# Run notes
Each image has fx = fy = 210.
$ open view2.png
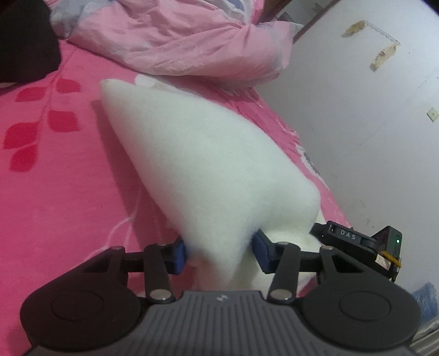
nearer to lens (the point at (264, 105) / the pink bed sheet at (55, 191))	The pink bed sheet at (55, 191).
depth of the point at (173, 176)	15.2 centimeters.
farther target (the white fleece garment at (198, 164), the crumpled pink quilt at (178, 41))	The crumpled pink quilt.
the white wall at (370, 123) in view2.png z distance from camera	107.0 centimeters.
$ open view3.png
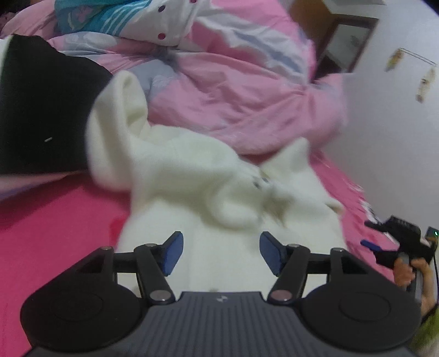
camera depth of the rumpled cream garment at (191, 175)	24.7 centimeters.
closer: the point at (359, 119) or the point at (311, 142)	The point at (311, 142).
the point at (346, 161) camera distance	146.2 centimeters.
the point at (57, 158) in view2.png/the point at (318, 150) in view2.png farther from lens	The point at (318, 150) in view2.png.
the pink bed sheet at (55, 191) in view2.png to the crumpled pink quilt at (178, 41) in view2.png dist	42.3 centimeters.
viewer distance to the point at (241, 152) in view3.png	47.6 centimeters.
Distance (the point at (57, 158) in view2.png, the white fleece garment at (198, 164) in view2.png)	15.8 centimeters.
